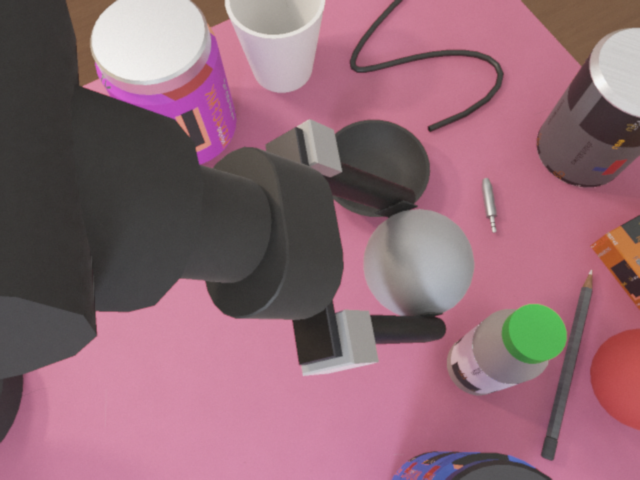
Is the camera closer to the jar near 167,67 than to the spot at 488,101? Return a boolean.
true
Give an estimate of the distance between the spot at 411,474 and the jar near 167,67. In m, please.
0.296
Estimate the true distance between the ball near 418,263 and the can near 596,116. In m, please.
0.184
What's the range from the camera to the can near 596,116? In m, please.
0.381
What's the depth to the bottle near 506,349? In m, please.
0.303
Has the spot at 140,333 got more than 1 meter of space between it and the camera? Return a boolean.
false
